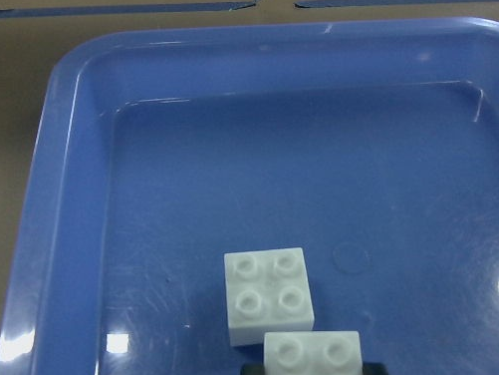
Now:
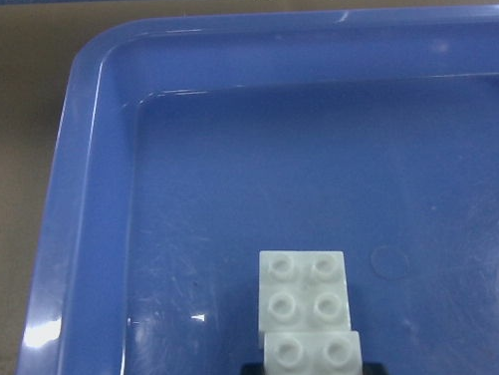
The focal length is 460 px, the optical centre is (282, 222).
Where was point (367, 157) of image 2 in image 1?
[332, 160]
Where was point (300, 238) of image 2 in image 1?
[267, 237]
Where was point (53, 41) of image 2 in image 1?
[34, 53]
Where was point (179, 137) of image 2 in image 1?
[154, 143]
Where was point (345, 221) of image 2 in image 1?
[310, 221]
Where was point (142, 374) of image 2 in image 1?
[116, 365]
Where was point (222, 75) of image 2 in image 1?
[196, 84]
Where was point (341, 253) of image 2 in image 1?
[300, 250]
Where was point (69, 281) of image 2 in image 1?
[45, 277]
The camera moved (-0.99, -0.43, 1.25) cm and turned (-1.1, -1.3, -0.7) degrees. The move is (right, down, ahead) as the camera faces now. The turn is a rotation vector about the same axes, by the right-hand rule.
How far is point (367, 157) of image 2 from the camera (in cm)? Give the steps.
Match in image 1: (332, 160)
Lens distortion: small
Without the rotation = (332, 160) rotated by (1.1, 1.3, 0.7) degrees = (344, 151)
Shift in x = 344 − 367 = -23 px
Pixels from centre = 344 − 282 = 62 px
Depth = (focal length × move right − pixels from centre × move ahead) / shift = (460 × (-0.99) − 62 × 1.25) / (-23) = (-455.4 − 77.5) / (-23) = -532.9 / (-23) = 23.2 cm
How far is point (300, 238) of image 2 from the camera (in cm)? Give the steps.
Match in image 1: (267, 237)
Lens distortion: small
Without the rotation = (267, 237) rotated by (1.1, 1.3, 0.7) degrees = (277, 228)
Shift in x = 277 − 300 = -23 px
Pixels from centre = 277 − 282 = -5 px
Depth = (focal length × move right − pixels from centre × move ahead) / shift = (460 × (-0.99) − (-5) × 1.25) / (-23) = (-455.4 − (-6.25)) / (-23) = -449.15 / (-23) = 19.5 cm
